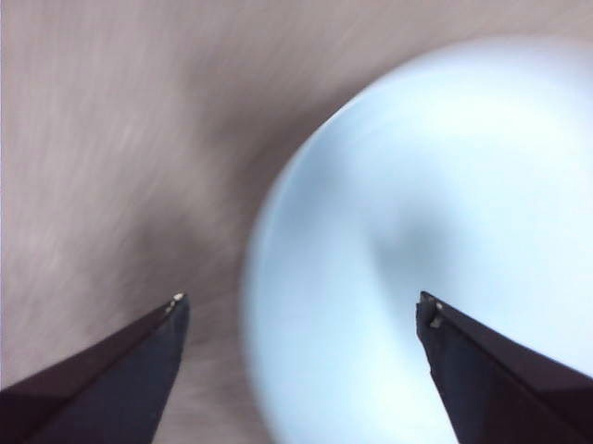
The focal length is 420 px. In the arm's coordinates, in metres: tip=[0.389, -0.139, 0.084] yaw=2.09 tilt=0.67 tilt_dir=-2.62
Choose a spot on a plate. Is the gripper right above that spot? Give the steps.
Plate: pixel (435, 250)
Where the gripper would land: (305, 323)
Gap right in the picture ≈ 0.064 m
Gap up in the picture ≈ 0.034 m
Picture right, in the arm's axes = (cos(yaw), sin(yaw)) = (cos(2.09), sin(2.09)) = (-0.496, 0.868)
Picture up, in the arm's axes = (-sin(yaw), cos(yaw)) = (-0.868, -0.496)
Move = gap right * picture right + gap up * picture up = 0.064 * (-0.496, 0.868) + 0.034 * (-0.868, -0.496) = (-0.061, 0.039) m
New position = tip + move = (0.389, -0.139) + (-0.061, 0.039) = (0.328, -0.100) m
Length of the move = sqrt((-0.061)^2 + 0.039^2) = 0.072 m
Lined up (within 0.02 m)? 0.072 >= 0.02, so no
